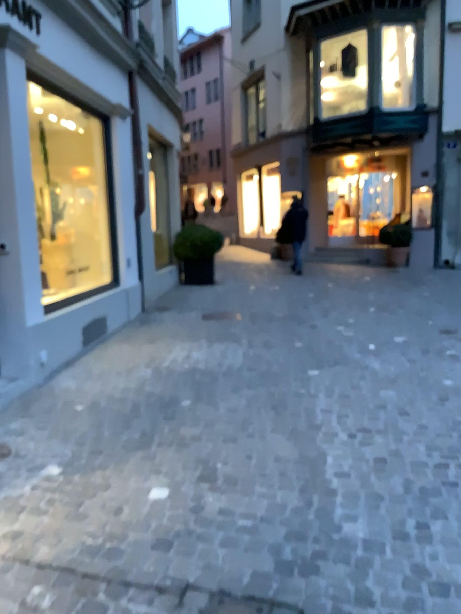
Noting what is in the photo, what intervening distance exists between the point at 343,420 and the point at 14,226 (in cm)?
280

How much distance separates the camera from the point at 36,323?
4369mm

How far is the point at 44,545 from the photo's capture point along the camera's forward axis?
220 centimetres

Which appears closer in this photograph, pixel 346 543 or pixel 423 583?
pixel 423 583

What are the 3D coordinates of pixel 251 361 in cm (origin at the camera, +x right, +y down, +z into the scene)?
(19, 48, 485)

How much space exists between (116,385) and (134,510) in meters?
1.84

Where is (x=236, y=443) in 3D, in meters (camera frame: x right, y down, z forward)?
(0.03, 0.78, 3.16)

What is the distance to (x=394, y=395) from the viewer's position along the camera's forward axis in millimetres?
3961

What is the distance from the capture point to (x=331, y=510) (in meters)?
2.46

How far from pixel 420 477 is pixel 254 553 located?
3.46 feet

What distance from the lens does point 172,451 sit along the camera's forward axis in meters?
3.05

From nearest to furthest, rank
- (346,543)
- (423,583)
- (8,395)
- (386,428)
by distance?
(423,583) → (346,543) → (386,428) → (8,395)

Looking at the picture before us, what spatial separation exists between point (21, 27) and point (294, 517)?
12.7 feet

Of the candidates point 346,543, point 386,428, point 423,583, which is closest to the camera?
point 423,583

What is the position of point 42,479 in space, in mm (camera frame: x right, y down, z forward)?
(-938, 859, 2744)

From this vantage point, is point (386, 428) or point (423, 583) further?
point (386, 428)

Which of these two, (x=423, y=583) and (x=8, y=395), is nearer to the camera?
(x=423, y=583)

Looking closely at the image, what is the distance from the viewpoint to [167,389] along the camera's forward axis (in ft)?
13.4

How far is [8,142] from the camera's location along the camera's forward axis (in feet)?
13.5

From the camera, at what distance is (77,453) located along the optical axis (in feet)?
9.93

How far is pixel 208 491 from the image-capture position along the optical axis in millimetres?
2617

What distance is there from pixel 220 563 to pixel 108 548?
45 cm

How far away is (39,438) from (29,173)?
2150 millimetres
